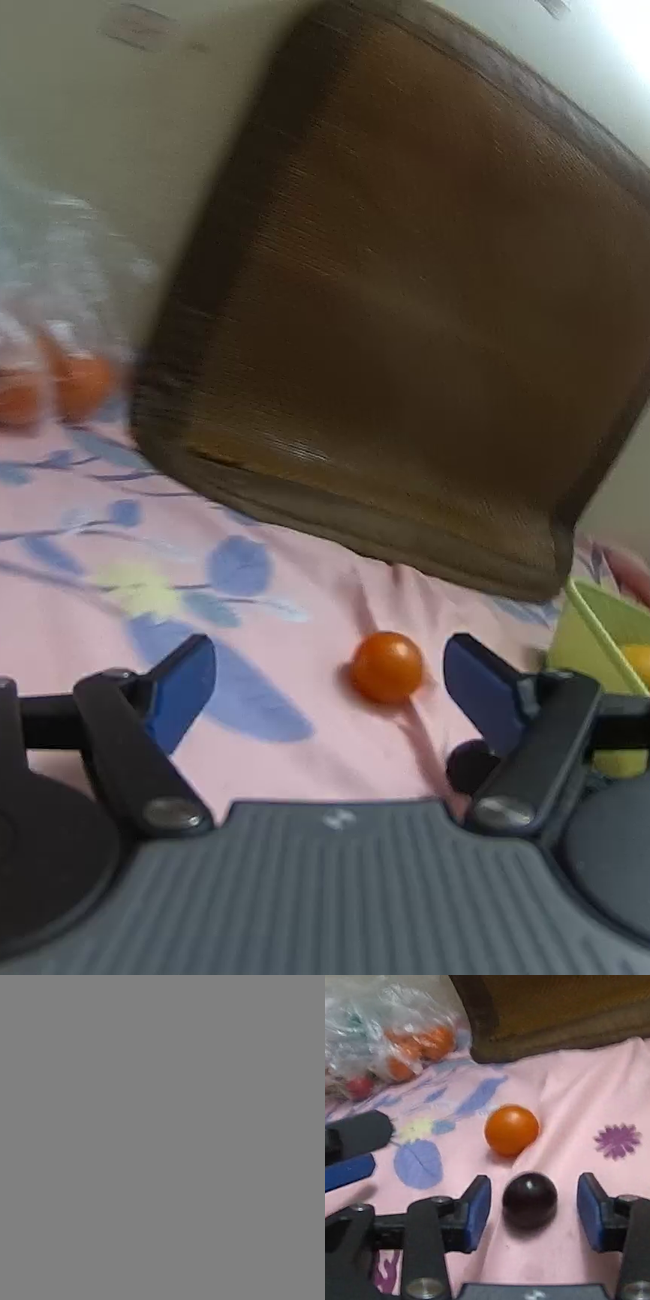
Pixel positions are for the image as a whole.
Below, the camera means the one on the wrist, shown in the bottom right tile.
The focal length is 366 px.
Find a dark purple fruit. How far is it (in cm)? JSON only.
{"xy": [530, 1201], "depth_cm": 15.2}
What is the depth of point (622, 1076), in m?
0.235
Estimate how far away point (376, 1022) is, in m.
0.381
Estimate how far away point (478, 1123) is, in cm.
25.3
